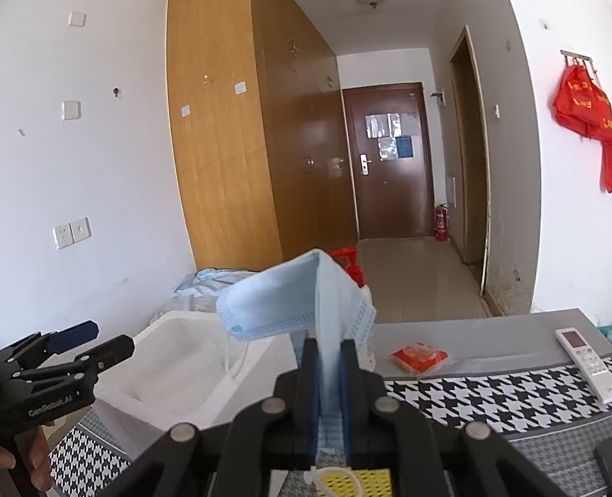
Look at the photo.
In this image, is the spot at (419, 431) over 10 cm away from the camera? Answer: no
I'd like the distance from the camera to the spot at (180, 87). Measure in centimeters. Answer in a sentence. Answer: The estimated depth of the spot at (180, 87) from the camera is 140.6 cm.
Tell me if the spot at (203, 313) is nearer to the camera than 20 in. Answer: yes
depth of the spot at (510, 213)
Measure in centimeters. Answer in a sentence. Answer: The distance from the camera to the spot at (510, 213) is 137.5 cm.
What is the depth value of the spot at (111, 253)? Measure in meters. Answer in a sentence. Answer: The distance between the lens and the spot at (111, 253) is 1.130 m.
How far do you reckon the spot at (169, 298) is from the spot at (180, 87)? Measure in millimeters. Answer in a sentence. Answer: As the crow flies, the spot at (169, 298) to the spot at (180, 87) is 1185 mm.
